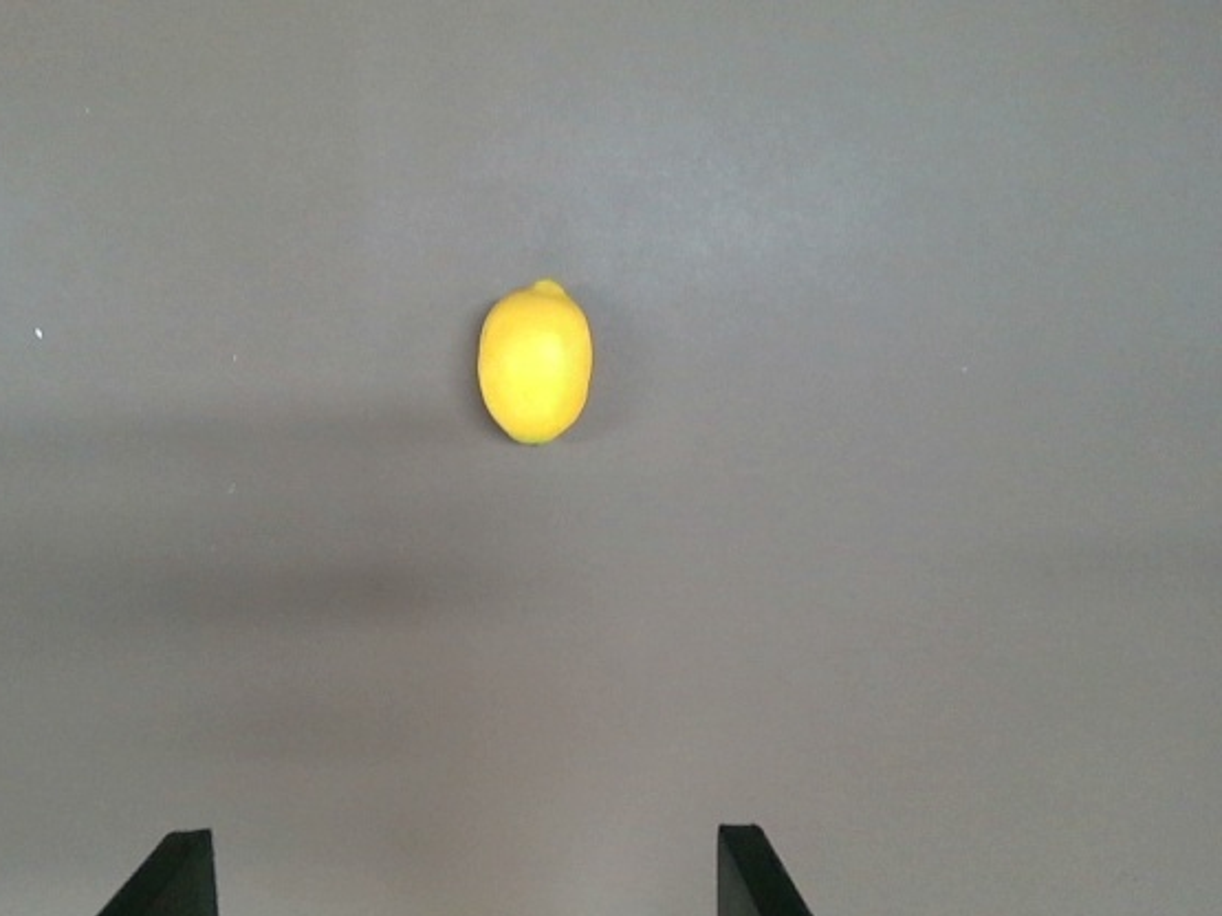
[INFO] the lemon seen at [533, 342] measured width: 6.2 centimeters
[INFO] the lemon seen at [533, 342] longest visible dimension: 8.8 centimeters
